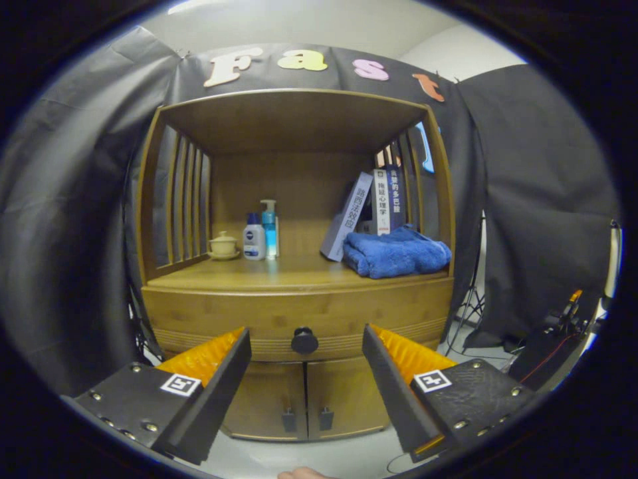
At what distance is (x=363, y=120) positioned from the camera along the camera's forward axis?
426 mm

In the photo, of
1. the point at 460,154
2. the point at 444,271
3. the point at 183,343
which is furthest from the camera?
the point at 460,154

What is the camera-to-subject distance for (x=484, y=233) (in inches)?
36.22

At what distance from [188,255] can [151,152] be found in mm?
297

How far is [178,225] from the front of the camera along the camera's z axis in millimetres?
413

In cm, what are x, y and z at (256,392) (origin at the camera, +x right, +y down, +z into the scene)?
(-11.5, 33.0, 30.0)

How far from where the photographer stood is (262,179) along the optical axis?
2.072 ft

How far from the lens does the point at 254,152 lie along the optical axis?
61.2 cm

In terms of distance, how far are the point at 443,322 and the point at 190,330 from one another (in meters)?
0.45

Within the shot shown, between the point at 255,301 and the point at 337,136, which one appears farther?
the point at 337,136

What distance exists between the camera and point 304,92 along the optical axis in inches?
12.02

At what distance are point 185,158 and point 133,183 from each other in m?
0.35

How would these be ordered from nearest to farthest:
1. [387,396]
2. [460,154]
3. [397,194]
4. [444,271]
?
[387,396] → [444,271] → [397,194] → [460,154]

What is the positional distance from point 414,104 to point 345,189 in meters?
0.38

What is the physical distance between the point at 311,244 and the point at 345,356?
0.41m

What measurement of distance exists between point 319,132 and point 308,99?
169mm

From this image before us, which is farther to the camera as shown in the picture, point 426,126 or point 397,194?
point 397,194

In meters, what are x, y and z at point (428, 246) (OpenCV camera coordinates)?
(0.184, 0.012, 0.331)

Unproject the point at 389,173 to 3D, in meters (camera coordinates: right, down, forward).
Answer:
(0.178, -0.192, 0.507)

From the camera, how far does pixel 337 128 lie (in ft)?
1.56

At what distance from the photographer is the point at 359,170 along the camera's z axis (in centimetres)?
67.3

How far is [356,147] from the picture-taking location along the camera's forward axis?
0.61 meters

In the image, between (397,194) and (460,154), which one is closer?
(397,194)
